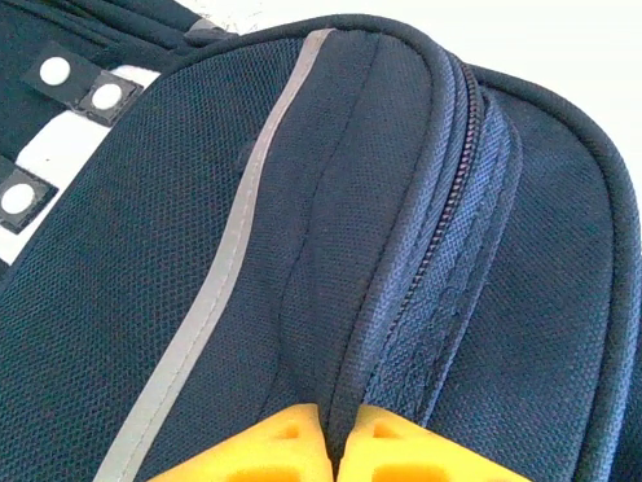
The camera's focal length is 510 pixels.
is the spot at (159, 429) behind the spot at (101, 232) depth-wise
Options: No | Yes
No
How far away does the spot at (624, 299) sit from the point where this was shot?
Options: 10.8 cm | 20.6 cm | 3.0 cm | 5.7 cm
10.8 cm
How far off is the spot at (418, 215) from the spot at (624, 299)?
Options: 5.2 cm | 8.8 cm
5.2 cm
